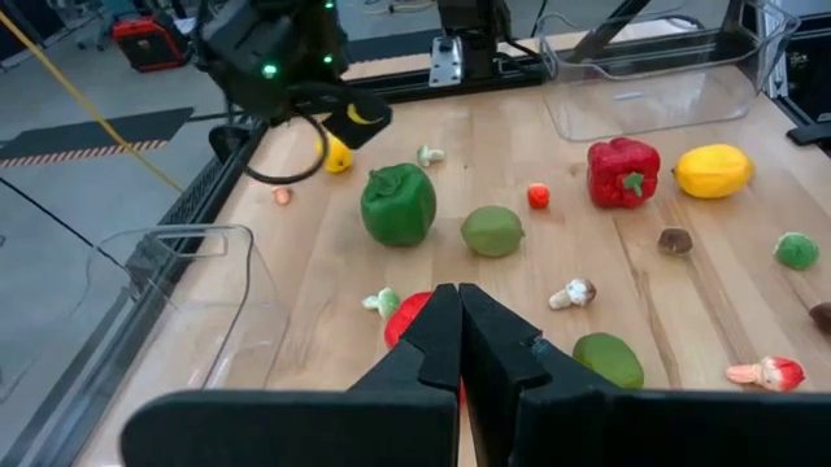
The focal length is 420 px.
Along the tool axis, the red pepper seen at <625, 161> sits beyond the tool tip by 0.32 meters.
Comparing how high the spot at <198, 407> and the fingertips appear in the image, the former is lower.
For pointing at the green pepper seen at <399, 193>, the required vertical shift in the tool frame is down.
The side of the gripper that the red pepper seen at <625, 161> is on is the right.
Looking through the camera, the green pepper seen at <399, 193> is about 0.42 meters away.
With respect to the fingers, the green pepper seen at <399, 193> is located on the left.
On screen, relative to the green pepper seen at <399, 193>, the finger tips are lower.
